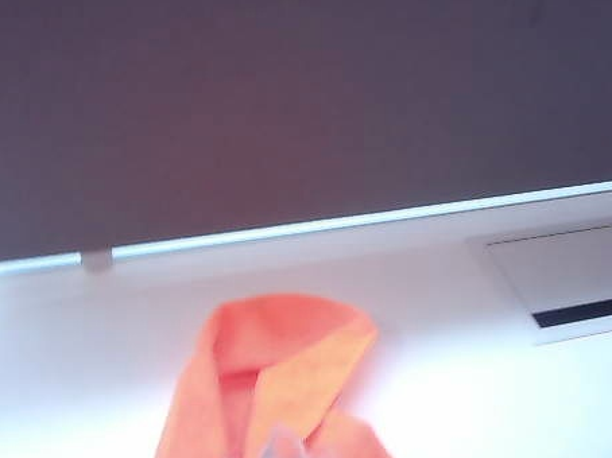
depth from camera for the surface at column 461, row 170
About 0.512 m from the camera.

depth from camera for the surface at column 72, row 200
About 0.429 m from the camera.

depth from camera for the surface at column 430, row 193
About 0.521 m from the camera.

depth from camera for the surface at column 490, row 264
About 0.512 m from the camera.

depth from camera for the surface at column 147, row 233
About 0.468 m from the camera.

